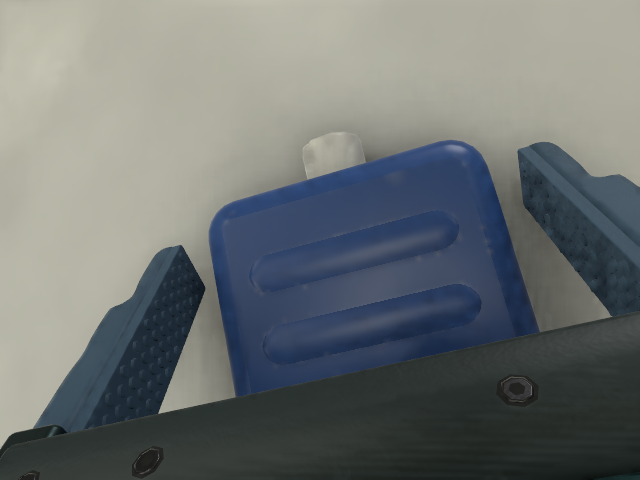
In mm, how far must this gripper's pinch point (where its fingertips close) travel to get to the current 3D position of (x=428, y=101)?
61

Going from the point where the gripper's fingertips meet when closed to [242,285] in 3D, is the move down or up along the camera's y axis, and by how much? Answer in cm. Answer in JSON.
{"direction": "down", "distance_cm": 1.9}

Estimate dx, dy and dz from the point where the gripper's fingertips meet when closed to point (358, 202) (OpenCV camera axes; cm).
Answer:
(0.3, -0.6, -1.4)

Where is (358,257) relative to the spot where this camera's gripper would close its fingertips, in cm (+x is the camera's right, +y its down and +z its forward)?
(0.2, 1.0, -1.8)

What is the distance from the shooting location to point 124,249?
192mm

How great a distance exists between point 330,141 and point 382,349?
68mm

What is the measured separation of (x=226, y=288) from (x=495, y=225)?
82 millimetres

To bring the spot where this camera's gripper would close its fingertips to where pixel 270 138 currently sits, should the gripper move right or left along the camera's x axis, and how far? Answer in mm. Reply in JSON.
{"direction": "left", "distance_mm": 29}

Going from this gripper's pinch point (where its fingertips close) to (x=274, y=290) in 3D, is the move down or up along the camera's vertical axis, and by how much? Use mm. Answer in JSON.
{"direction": "down", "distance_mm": 20}

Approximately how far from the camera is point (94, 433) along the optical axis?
0.07 metres

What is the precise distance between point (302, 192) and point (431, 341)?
58mm

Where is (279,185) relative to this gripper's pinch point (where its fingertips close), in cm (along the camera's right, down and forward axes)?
(-2.5, -1.6, 2.9)

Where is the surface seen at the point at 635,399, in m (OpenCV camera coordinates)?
(0.034, 0.017, 0.050)

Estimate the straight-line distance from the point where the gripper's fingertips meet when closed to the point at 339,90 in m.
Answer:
0.06

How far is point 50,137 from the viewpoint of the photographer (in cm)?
21.0

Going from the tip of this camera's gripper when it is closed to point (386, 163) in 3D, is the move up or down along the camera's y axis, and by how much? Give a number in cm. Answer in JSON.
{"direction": "up", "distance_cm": 1.8}

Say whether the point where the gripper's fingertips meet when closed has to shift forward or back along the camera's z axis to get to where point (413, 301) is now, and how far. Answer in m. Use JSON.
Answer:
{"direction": "back", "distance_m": 0.023}

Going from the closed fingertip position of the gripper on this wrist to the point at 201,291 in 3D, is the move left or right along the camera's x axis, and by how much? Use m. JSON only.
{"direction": "left", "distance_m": 0.051}

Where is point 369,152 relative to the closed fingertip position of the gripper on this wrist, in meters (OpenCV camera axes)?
(0.010, -0.028, 0.023)

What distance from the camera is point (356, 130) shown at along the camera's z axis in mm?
178
